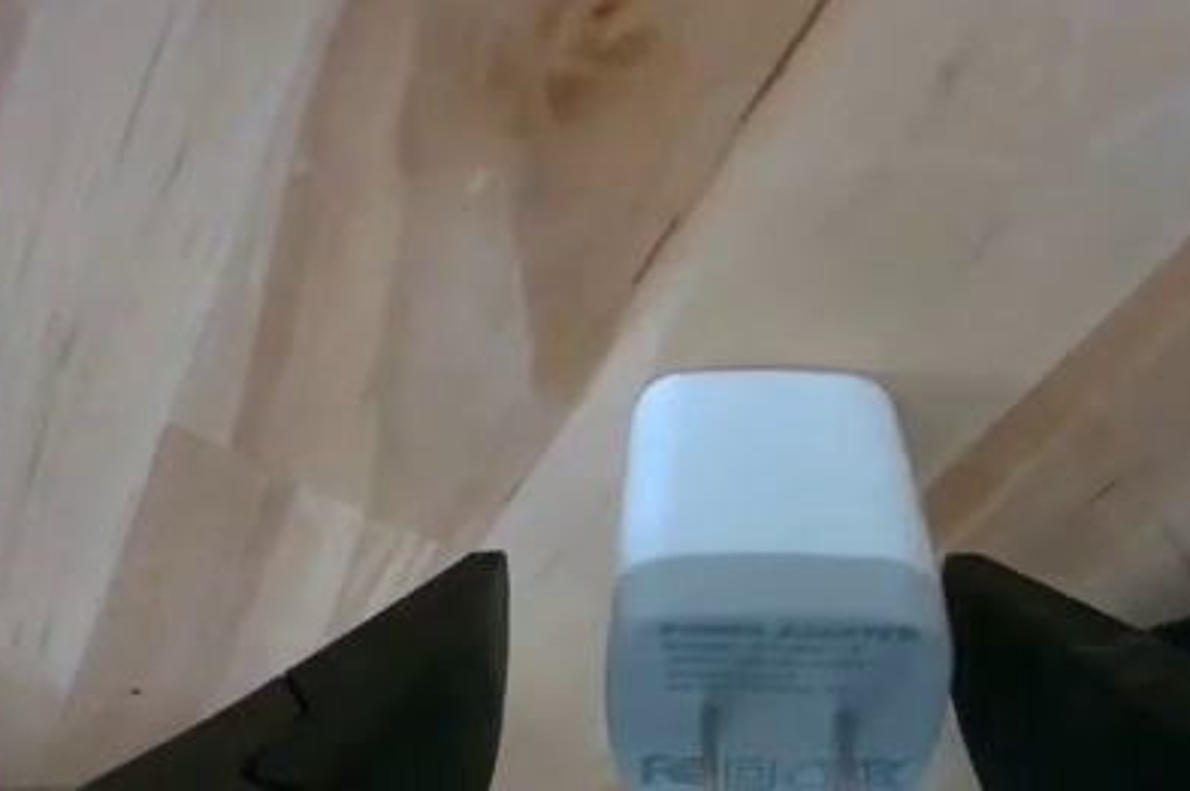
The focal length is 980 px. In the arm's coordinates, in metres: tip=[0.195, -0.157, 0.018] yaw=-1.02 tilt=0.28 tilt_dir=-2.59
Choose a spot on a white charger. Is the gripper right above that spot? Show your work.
White charger: pixel (765, 599)
Going straight down, the gripper lands at: (730, 596)
Error right in the picture ≈ 0.002 m
Error up in the picture ≈ 0.016 m
Picture right, in the arm's axes = (cos(yaw), sin(yaw)) = (cos(-1.02), sin(-1.02)) = (0.523, -0.852)
Picture up, in the arm's axes = (-sin(yaw), cos(yaw)) = (0.852, 0.523)
Move = error right * picture right + error up * picture up = 0.002 * (0.523, -0.852) + 0.016 * (0.852, 0.523) = (0.015, 0.007) m
Goal = tip + move = (0.195, -0.157) + (0.015, 0.007) = (0.210, -0.150) m
Distance to move = sqrt(0.015^2 + 0.007^2) = 0.017 m
Lined up (within 0.02 m)? 0.017 < 0.02, so yes
